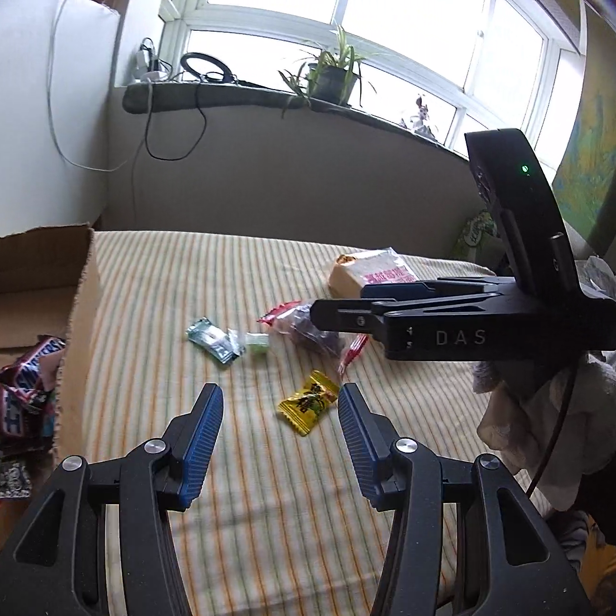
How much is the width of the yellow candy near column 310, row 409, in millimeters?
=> Around 23 mm across.
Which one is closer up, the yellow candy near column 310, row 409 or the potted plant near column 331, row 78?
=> That would be the yellow candy.
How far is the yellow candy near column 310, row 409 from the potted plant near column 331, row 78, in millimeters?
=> Roughly 700 mm in a straight line.
